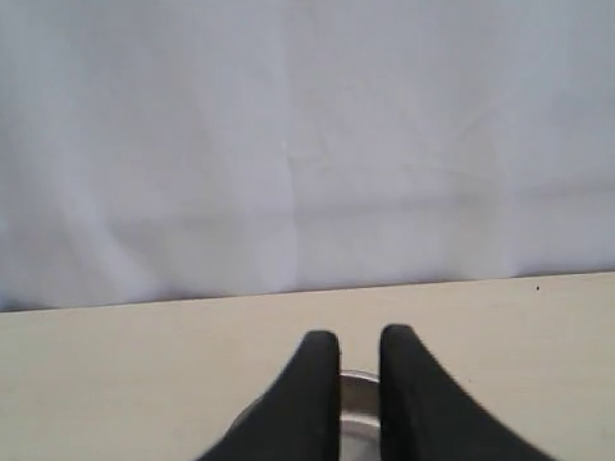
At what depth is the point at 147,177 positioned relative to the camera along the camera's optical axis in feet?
2.301

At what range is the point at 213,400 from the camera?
629mm

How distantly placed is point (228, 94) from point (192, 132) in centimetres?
6.0

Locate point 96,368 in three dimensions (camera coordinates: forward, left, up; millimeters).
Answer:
(698, 227, -149)

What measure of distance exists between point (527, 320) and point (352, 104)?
289 millimetres

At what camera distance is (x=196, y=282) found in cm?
77.6

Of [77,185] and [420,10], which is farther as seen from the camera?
[77,185]

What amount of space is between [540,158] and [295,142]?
255mm

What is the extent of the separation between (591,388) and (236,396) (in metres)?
0.333

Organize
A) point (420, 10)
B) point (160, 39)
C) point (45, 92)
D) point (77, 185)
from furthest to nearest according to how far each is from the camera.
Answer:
point (77, 185) → point (45, 92) → point (160, 39) → point (420, 10)

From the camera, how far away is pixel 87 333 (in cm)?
75.5

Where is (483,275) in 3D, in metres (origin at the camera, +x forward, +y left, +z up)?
(0.733, -0.206, -0.053)

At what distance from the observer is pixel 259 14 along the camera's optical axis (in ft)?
1.947

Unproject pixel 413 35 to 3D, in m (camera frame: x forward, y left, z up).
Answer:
(0.590, -0.099, 0.184)

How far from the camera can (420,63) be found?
0.604 metres

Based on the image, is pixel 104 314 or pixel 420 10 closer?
pixel 420 10

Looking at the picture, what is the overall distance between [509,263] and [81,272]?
51.0 cm

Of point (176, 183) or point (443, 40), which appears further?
point (176, 183)

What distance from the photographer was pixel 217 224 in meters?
0.728

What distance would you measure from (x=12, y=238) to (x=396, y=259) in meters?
0.452

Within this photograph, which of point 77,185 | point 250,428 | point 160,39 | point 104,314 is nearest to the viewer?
point 250,428

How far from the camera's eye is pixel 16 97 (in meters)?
0.663

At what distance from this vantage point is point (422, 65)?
60.6 cm
